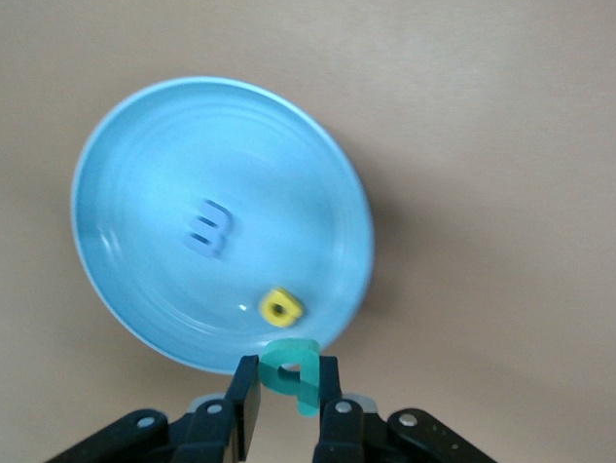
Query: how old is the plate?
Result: Can't tell from the photo
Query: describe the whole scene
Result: A black two-fingered gripper at the bottom edge holds a teal-green, letter-like piece near the rim of a round blue plate. On the plate are a blue-purple E- or M-shaped piece and a small yellow piece with a hole in it. The plate sits on a plain beige surface.
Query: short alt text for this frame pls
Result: Gripper holding a piece by a plate
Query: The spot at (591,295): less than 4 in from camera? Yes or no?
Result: no
